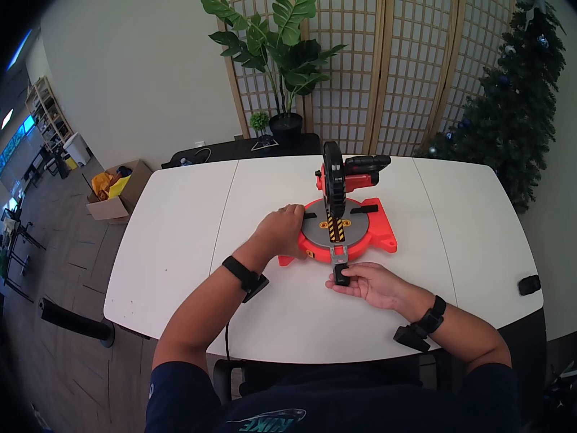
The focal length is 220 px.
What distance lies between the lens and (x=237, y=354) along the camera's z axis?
0.390 m

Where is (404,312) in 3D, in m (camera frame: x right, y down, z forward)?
(0.199, 0.168, 0.319)

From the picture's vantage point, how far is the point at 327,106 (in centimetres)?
114.6

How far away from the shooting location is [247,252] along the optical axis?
1.220 ft

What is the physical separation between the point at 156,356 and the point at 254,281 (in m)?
0.216

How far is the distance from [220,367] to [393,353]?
0.394 metres

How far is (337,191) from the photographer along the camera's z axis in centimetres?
34.6

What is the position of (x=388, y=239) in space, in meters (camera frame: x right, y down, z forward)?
(0.212, 0.049, 0.437)

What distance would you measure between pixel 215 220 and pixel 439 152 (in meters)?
1.177

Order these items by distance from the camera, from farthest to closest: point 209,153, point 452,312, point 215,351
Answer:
1. point 209,153
2. point 215,351
3. point 452,312

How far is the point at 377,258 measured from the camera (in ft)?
1.555

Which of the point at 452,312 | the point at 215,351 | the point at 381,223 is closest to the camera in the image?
the point at 452,312

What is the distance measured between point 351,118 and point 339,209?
1019 millimetres

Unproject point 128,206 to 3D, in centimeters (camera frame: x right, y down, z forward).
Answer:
(-126.1, -8.2, 139.3)

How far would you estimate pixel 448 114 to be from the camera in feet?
3.338

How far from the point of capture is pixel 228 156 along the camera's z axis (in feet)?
3.914

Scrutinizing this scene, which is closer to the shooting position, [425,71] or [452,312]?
[452,312]

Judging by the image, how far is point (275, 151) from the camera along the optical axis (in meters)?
1.151

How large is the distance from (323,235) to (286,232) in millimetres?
87

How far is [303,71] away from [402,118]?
700 mm

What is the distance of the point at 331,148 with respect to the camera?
353 millimetres

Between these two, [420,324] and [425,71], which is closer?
[420,324]

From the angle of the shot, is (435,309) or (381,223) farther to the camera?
(381,223)
